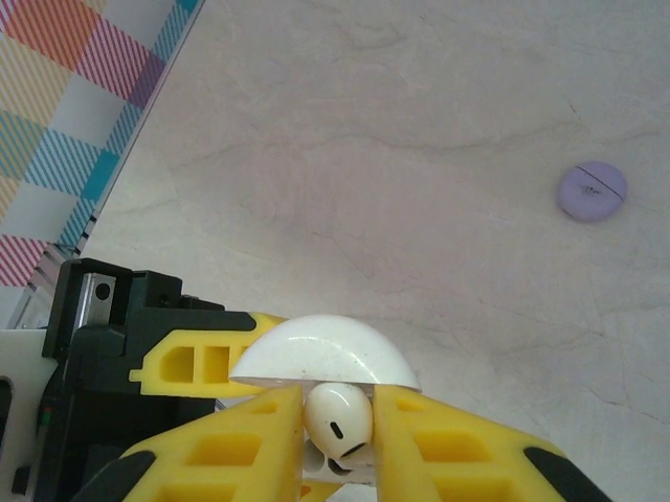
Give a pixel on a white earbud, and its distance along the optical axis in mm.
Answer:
[338, 416], 88 mm

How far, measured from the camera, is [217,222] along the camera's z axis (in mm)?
522

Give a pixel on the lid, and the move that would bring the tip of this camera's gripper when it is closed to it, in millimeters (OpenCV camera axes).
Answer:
(318, 349), offset (-4, -13, 1)

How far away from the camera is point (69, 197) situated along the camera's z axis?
2.150ft

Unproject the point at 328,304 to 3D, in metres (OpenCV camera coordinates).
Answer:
(-0.002, 0.056, 0.442)

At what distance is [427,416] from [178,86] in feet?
2.053

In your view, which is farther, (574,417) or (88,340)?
(574,417)

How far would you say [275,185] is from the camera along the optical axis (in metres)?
0.492

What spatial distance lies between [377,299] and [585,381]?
0.192 meters

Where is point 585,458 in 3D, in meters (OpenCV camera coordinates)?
(0.206, 0.167, 0.329)

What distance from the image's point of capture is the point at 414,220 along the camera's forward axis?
0.416 metres

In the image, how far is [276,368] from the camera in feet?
0.314

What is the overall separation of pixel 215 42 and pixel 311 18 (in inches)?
5.96

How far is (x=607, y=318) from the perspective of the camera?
0.336 meters

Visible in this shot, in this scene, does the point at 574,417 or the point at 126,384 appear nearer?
the point at 126,384

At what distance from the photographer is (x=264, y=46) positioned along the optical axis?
0.531m

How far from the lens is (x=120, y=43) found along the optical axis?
60.5cm

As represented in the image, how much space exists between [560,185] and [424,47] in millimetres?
205

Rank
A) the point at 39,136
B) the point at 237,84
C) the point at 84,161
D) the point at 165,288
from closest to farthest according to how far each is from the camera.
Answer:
the point at 165,288 → the point at 237,84 → the point at 39,136 → the point at 84,161

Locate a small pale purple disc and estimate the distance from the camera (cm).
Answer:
(593,194), 33.5 cm
